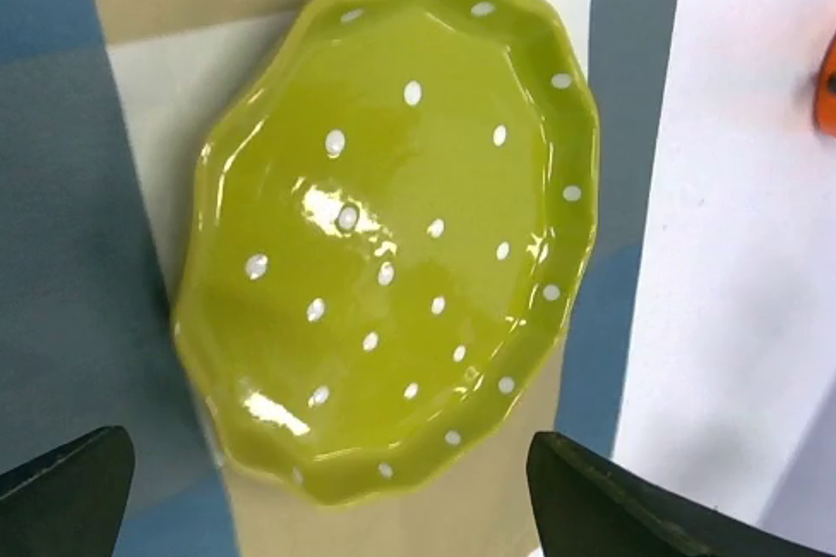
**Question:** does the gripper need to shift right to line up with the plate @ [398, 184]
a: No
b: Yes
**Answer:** b: Yes

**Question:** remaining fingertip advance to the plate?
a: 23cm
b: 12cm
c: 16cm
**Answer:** b: 12cm

